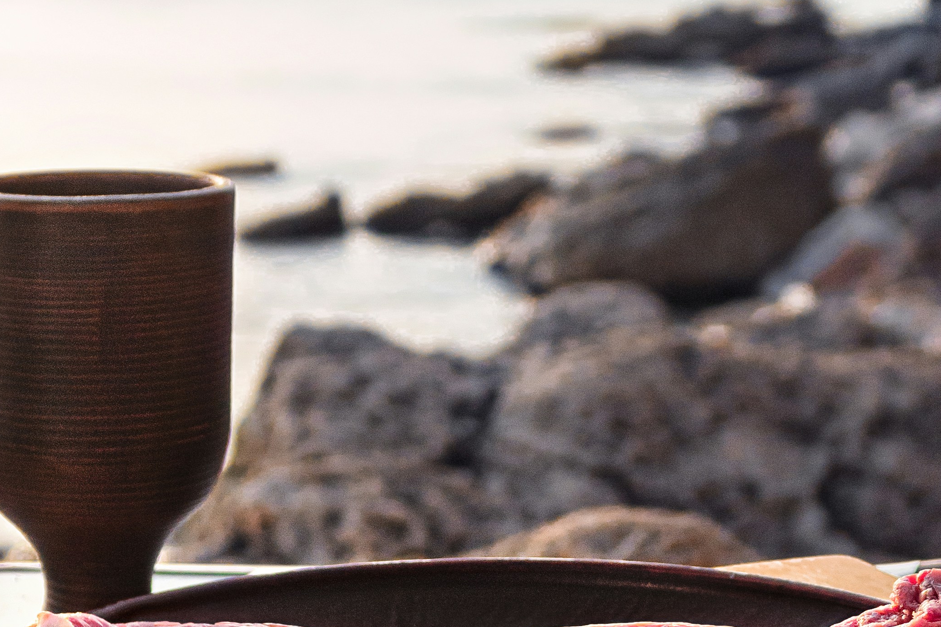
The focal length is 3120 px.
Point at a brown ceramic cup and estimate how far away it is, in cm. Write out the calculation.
Position in the image: (94, 361)
Edge pixels: (94, 173), (94, 606)
Apparent size = 606 - 173 = 433 px
Real size ≈ 11.7 cm
Depth = focal length * real size / apparent size = 3120 * 11.7 / 433 = 84.3 cm
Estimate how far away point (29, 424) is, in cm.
84.1
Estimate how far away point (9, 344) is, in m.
0.834
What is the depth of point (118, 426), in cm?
84.2
